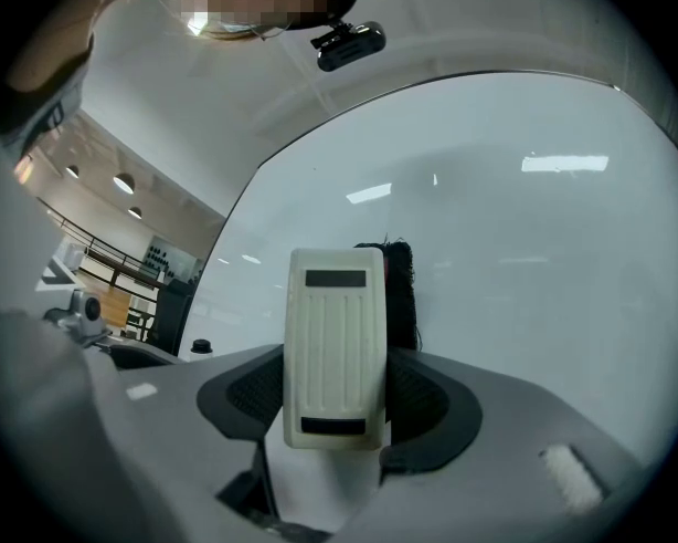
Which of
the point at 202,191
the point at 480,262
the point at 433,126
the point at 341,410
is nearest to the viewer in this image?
the point at 341,410

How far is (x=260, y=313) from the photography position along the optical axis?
205 millimetres

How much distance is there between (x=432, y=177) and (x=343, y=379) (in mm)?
177

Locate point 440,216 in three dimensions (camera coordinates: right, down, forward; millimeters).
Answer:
(82, -44, 120)

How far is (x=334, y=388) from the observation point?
70 mm

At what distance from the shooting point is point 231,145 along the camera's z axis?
55.66 inches

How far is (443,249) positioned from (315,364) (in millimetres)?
112

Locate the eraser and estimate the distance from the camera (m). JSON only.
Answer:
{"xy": [336, 344], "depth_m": 0.073}

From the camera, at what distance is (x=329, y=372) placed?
71 millimetres

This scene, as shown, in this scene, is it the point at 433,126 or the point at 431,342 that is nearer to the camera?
the point at 431,342

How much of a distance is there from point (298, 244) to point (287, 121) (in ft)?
6.11

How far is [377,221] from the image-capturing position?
15.5 centimetres

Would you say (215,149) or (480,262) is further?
(215,149)

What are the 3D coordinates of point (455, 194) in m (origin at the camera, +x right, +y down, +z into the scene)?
(0.099, -0.065, 0.117)

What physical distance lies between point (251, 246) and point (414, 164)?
30.2 cm

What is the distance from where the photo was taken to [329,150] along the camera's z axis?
0.926ft

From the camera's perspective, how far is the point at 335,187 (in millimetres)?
218

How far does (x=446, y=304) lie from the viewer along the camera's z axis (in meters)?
0.10
